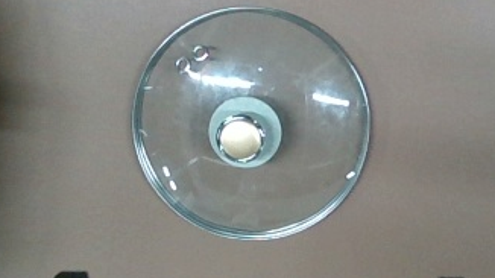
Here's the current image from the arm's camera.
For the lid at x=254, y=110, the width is 24.1 centimeters.
